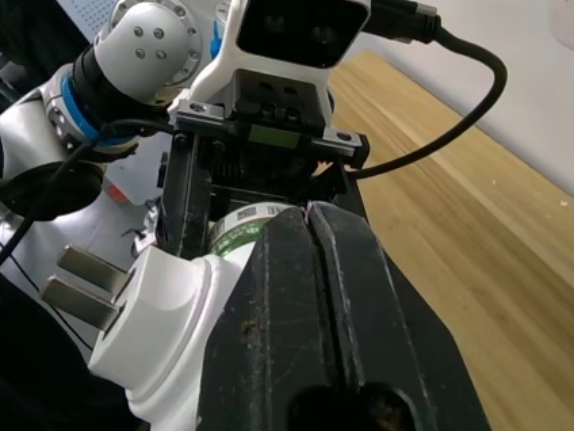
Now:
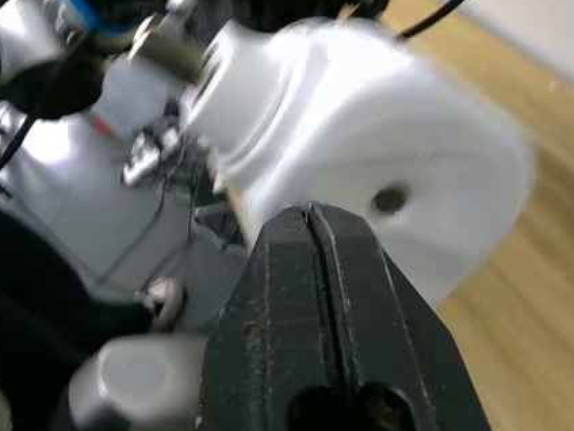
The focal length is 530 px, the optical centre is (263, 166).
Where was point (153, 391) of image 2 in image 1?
out of view
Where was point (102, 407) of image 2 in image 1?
out of view
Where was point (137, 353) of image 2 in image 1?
out of view
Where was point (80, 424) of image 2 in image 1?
out of view
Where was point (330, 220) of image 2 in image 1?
on the gripper
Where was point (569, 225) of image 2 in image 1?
out of view
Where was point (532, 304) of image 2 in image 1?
out of view
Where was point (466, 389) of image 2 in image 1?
on the gripper
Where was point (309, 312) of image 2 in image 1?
on the gripper
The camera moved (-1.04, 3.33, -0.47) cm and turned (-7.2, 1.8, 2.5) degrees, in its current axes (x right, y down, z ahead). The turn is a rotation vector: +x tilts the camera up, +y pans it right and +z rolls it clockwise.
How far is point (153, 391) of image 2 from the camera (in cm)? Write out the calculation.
In image 1: out of view, so can't triangulate
Depth ≈ 42.4 cm
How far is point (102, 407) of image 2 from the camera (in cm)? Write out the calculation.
In image 1: out of view, so can't triangulate
Depth ≈ 40.9 cm
